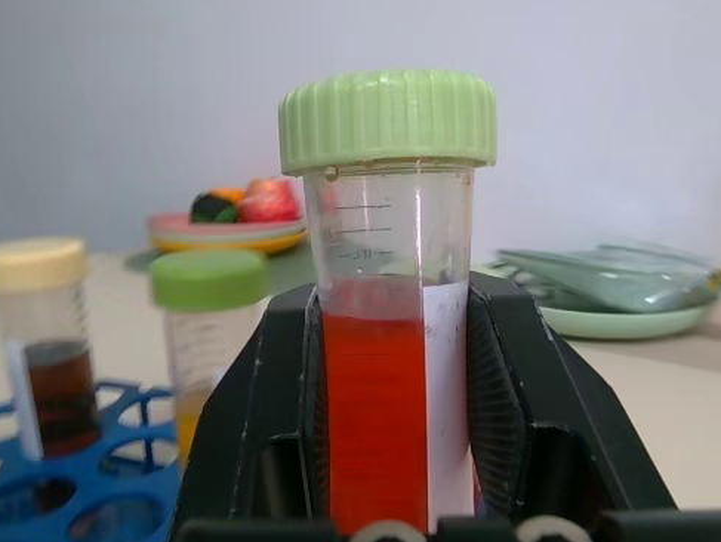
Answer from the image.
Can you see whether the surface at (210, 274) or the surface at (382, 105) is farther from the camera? The surface at (210, 274)
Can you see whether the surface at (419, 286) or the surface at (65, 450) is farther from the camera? The surface at (65, 450)
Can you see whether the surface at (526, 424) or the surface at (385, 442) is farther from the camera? The surface at (385, 442)
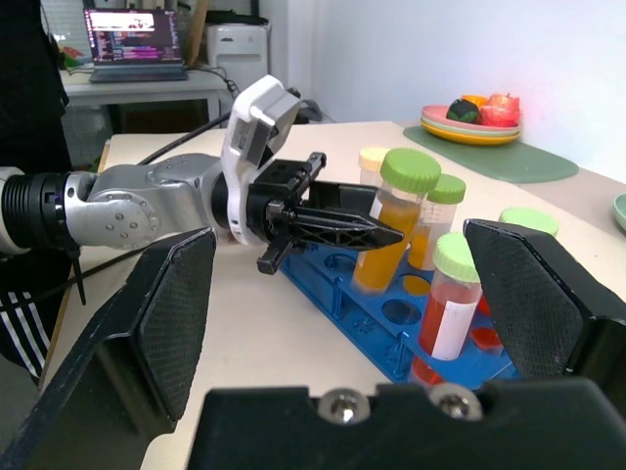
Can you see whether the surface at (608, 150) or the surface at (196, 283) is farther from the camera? The surface at (608, 150)
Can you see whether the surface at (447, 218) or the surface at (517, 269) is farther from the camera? The surface at (447, 218)
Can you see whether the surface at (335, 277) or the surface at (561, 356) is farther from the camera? The surface at (335, 277)
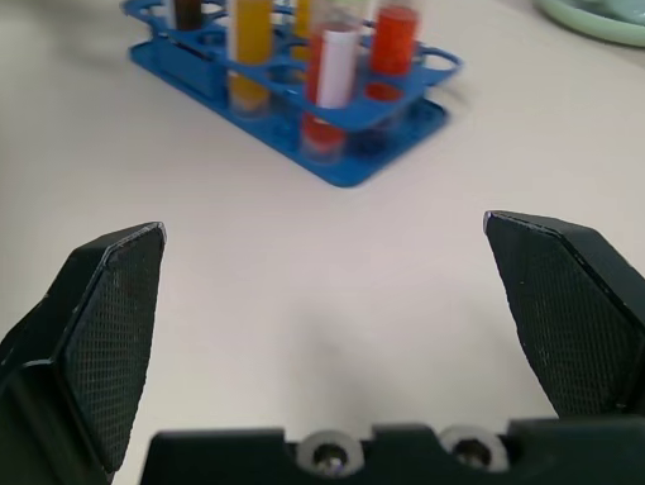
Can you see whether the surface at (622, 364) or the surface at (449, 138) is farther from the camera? The surface at (449, 138)
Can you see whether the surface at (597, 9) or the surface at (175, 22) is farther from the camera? The surface at (597, 9)
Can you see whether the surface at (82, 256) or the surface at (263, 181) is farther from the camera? The surface at (263, 181)
